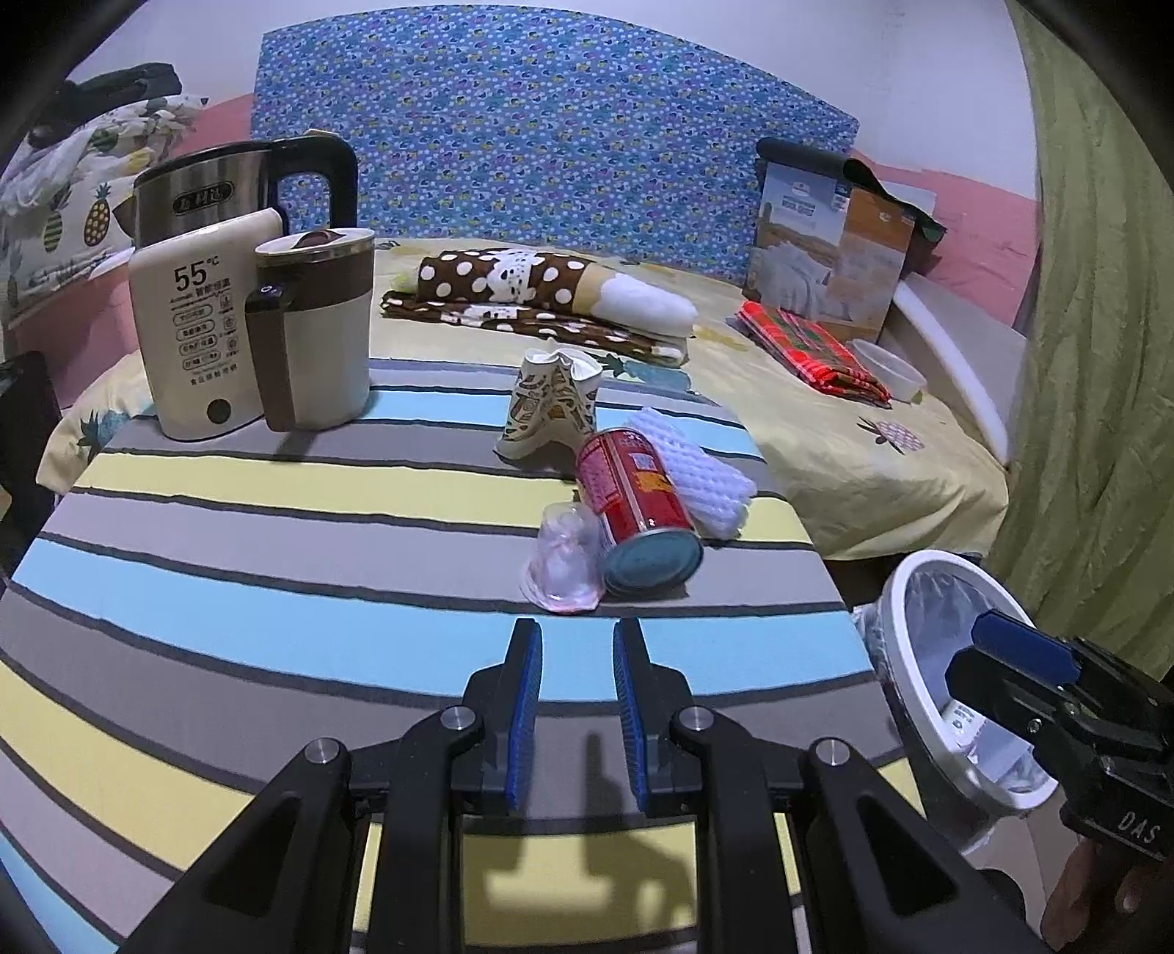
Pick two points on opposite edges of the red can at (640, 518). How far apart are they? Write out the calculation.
Real size ≈ 8.9 cm
Endpoints: (616, 428), (660, 588)
Apparent size = √((660 - 616)² + (588 - 428)²) = 166 px
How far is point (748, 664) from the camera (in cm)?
20.5
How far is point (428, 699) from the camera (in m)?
0.165
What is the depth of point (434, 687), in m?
0.170
